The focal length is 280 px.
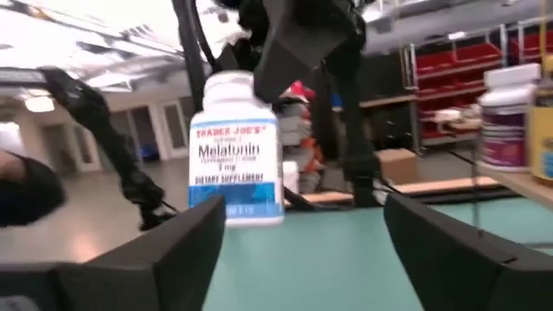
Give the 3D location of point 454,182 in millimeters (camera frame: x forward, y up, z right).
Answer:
(711, -68, 454)

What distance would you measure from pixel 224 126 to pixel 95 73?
5.68 meters

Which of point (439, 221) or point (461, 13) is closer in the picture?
point (439, 221)

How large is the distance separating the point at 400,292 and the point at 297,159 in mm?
2675

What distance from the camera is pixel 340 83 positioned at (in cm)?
56.1

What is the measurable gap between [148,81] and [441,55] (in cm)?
453.7

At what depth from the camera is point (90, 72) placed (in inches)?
184.74

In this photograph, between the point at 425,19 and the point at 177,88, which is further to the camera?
the point at 177,88

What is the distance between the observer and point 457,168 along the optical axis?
3018mm

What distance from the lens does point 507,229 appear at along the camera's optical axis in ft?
1.58

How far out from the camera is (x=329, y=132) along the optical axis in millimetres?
4232

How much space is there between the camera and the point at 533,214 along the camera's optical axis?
511mm

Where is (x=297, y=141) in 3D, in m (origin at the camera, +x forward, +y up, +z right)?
(2.875, 0.157, 0.207)

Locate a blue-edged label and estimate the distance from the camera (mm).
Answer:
[235,155], 139 mm

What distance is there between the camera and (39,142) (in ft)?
15.12

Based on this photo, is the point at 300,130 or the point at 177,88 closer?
the point at 300,130

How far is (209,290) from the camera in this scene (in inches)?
18.19

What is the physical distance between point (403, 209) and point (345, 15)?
131 mm
